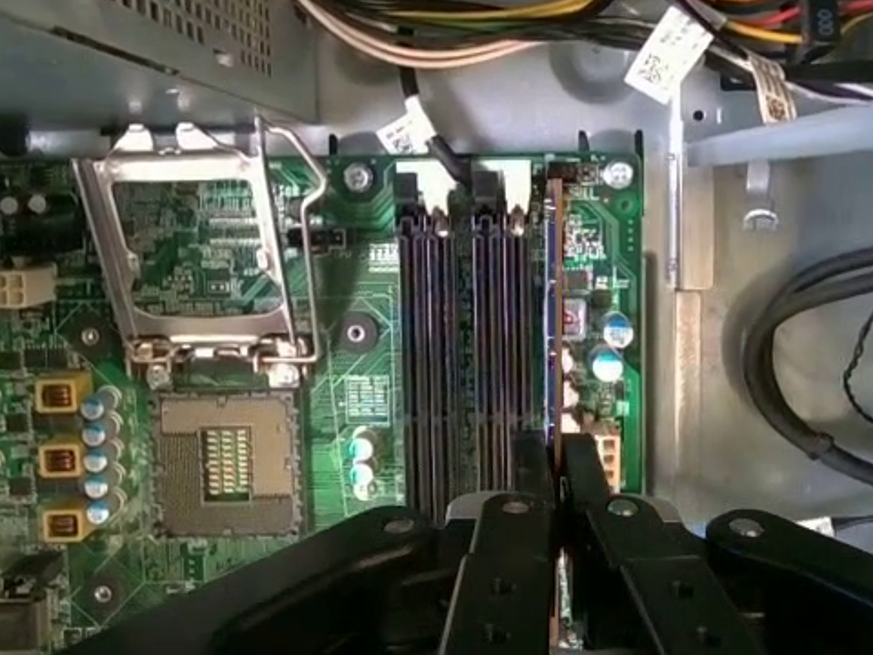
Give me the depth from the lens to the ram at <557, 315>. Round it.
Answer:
Depth: 20 cm.
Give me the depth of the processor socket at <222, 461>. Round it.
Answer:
Depth: 20 cm.
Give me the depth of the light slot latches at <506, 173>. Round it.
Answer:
Depth: 18 cm.
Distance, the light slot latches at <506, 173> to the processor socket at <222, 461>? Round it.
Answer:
It comes to 12 cm.
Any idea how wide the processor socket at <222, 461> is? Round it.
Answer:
Somewhere near 4 cm.
